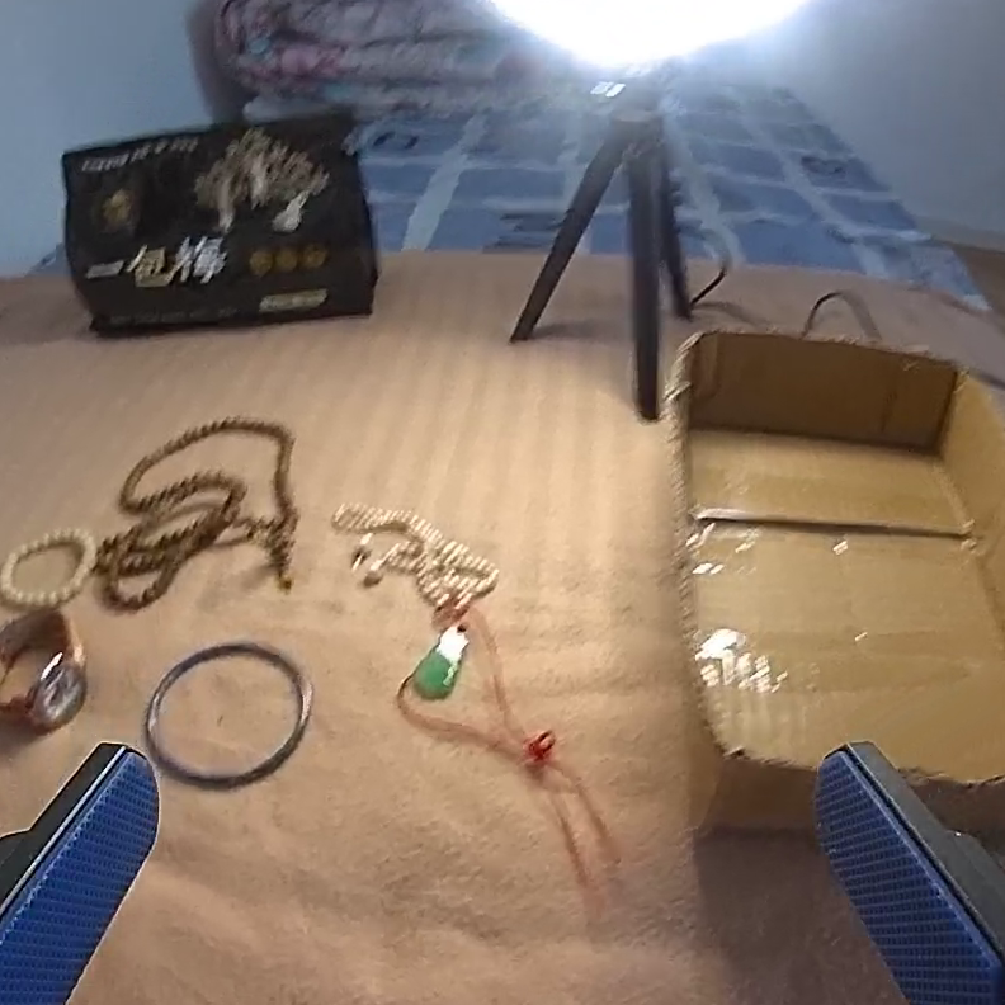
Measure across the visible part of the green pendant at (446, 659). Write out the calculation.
Physical size ≈ 3.4 cm
Endpoints: (420, 697), (466, 633)
Size in pixels = √((466 − 420)² + (697 − 633)²) = 79 px
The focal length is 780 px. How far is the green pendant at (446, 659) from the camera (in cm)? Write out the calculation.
Depth = focal length × physical size ÷ size in pixels = 780 × 3.4 ÷ 79 = 33.6 cm
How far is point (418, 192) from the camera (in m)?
0.804
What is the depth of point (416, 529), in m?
0.387
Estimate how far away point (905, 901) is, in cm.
7.5
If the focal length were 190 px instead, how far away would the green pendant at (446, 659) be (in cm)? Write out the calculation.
Depth = focal length × physical size ÷ size in pixels = 190 × 3.4 ÷ 79 = 8.2 cm
